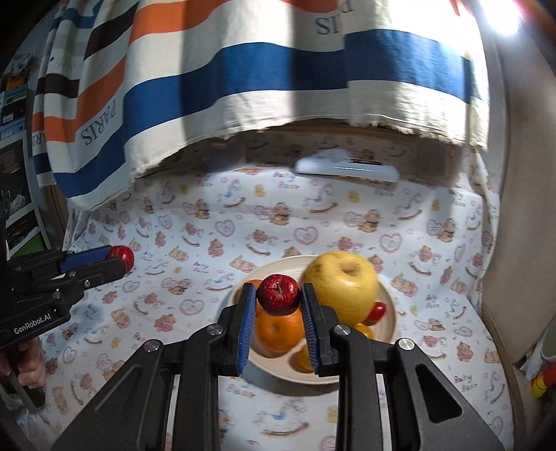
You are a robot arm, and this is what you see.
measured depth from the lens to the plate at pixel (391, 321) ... 0.202m
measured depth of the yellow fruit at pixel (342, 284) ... 0.187m
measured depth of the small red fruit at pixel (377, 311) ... 0.215m
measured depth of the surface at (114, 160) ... 0.269m
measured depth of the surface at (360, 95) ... 0.183m
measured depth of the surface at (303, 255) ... 0.334m
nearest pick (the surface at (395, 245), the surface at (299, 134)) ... the surface at (395, 245)
